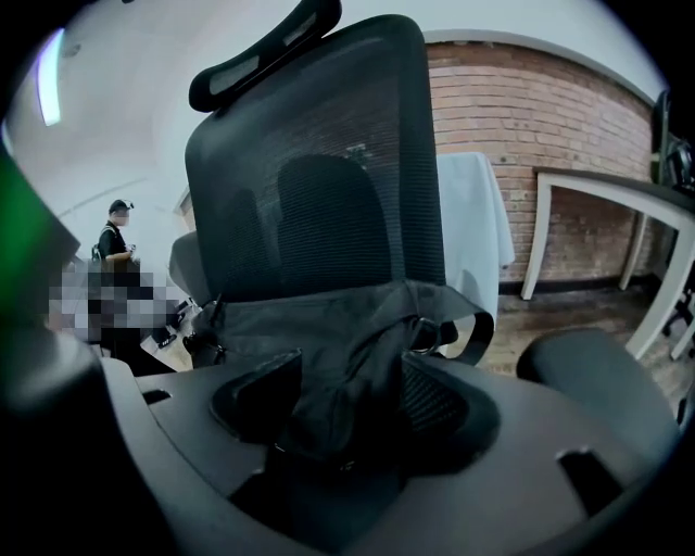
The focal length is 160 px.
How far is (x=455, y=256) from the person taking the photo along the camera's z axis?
275 mm

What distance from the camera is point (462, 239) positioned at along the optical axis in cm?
25.7

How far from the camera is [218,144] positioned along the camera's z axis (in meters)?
0.215

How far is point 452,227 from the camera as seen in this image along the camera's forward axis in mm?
263

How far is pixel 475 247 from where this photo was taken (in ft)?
0.806

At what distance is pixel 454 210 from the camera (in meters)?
0.249

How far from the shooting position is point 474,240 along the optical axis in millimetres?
244

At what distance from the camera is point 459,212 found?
0.244 meters
